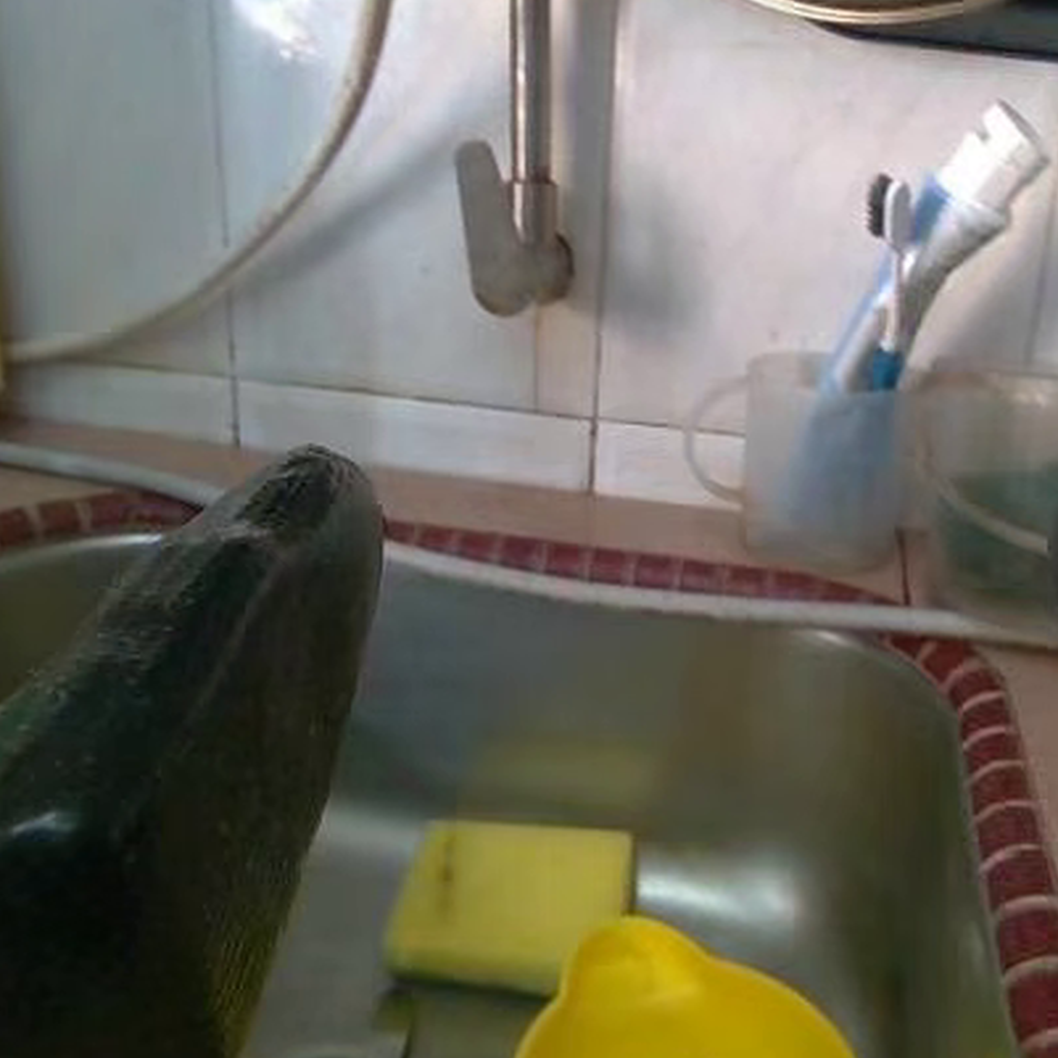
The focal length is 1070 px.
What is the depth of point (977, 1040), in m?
0.251
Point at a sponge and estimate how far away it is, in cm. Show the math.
Pixel: (499, 898)
Opposite edges: (501, 987), (517, 827)
Size in the image = √((517 − 501)² + (987 − 827)²) = 161 px
True size ≈ 6.5 cm
Distance from the camera = focal length × true size ÷ size in the image = 1070 × 6.5 ÷ 161 = 43.2 cm
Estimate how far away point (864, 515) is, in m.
0.422
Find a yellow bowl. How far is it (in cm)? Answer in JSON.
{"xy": [653, 1014], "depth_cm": 34.3}
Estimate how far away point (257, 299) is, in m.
0.514
